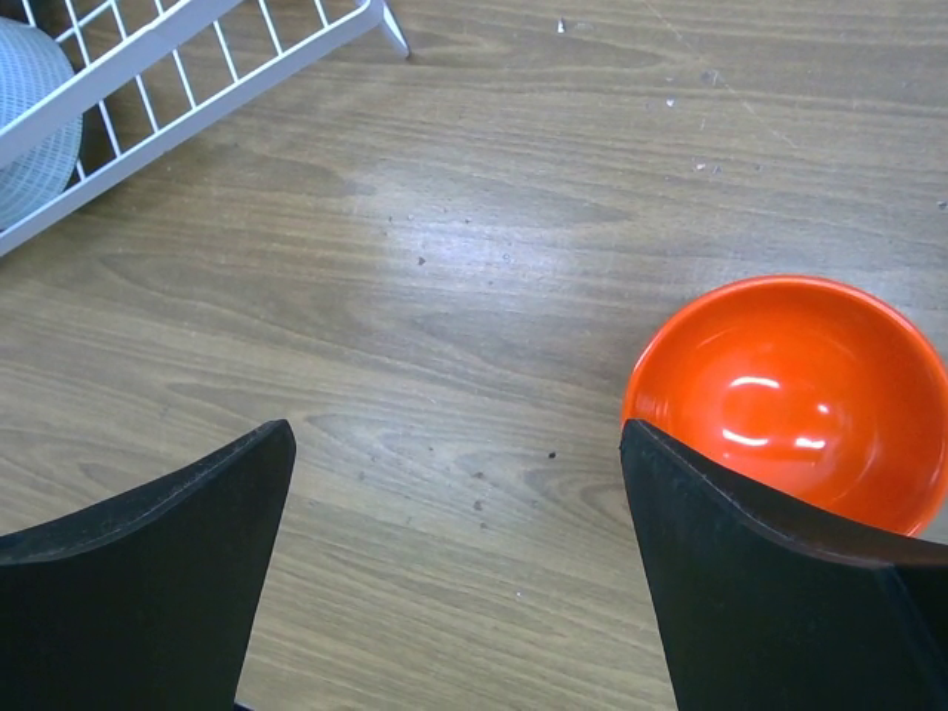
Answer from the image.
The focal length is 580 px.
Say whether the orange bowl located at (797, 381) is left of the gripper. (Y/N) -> N
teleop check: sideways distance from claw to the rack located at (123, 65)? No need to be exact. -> 13 cm left
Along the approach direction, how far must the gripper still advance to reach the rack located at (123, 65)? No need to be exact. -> around 15 cm
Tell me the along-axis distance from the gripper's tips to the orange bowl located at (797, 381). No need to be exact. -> around 6 cm
